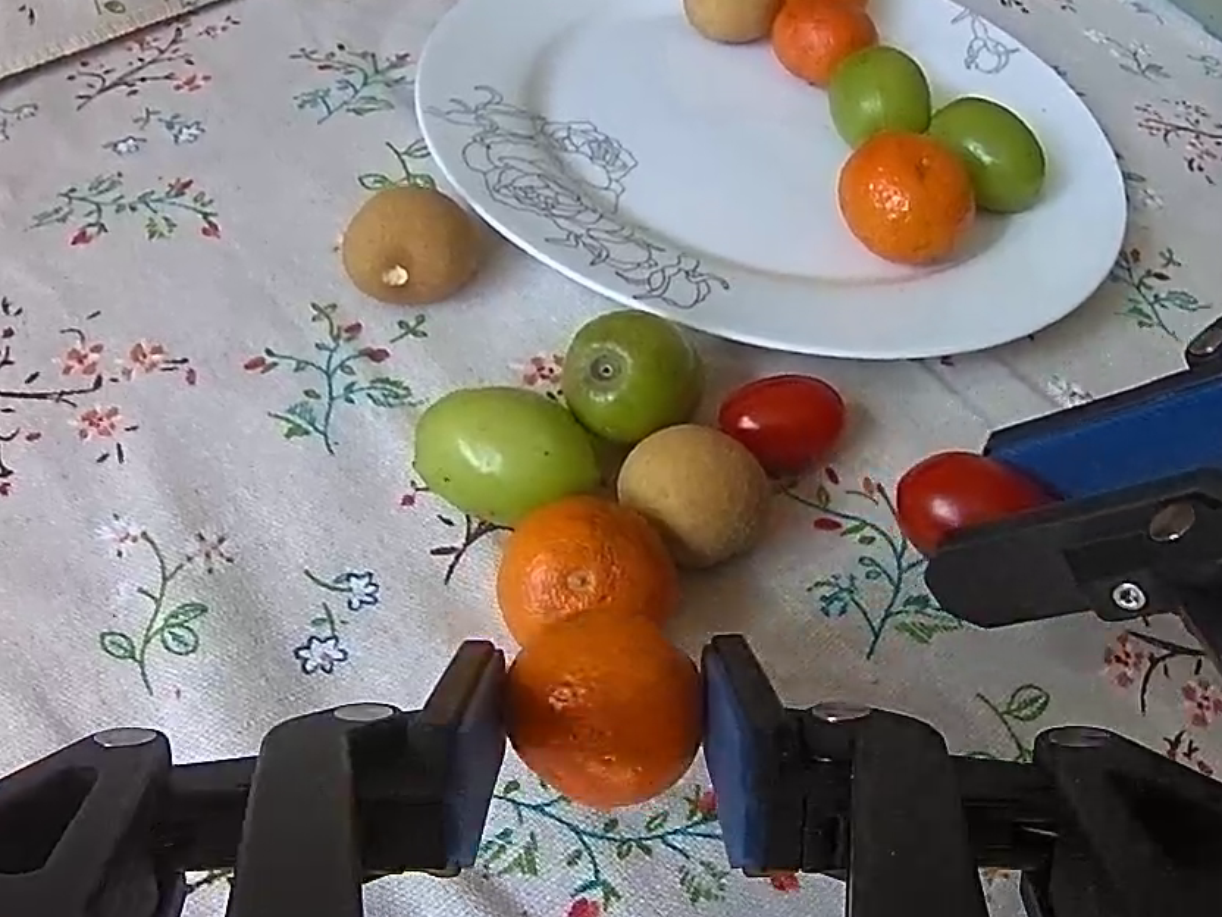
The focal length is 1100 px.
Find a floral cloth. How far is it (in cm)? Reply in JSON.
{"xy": [19, 416], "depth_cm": 22.7}
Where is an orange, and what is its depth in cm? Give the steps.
Position in the image: (598, 695)
Edge pixels: (533, 637), (676, 781)
Span in the image = √((676 - 533)² + (781 - 637)²) = 203 px
True span ≈ 2.8 cm
Distance = focal length · true span / span in the image = 1100 · 2.8 / 203 = 15.2 cm
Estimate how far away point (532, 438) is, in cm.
20.8
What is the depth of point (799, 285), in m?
0.260
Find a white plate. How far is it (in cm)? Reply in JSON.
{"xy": [648, 157], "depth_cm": 29.4}
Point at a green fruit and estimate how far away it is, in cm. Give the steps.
Position in the image: (630, 371)
Edge pixels: (565, 402), (692, 347)
Span in the image = √((692 - 565)² + (402 - 347)²) = 138 px
True span ≈ 2.8 cm
Distance = focal length · true span / span in the image = 1100 · 2.8 / 138 = 22.3 cm
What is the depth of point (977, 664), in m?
0.207
